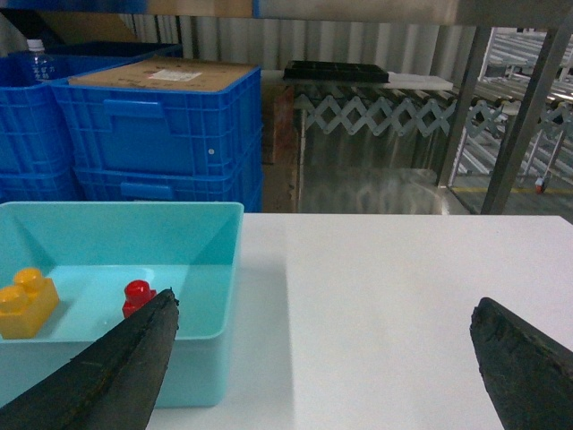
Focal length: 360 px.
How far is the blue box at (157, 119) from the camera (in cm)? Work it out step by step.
Actual span ≈ 15.7 cm
Edges: (156, 89), (161, 173)
Span in pixels = √((161 − 156)² + (173 − 89)²) = 84 px
Depth = focal length × actual span ÷ span in pixels = 360 × 15.7 ÷ 84 = 67.3 cm
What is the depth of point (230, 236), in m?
0.50
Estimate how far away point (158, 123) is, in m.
0.64
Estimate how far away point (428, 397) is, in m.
0.36
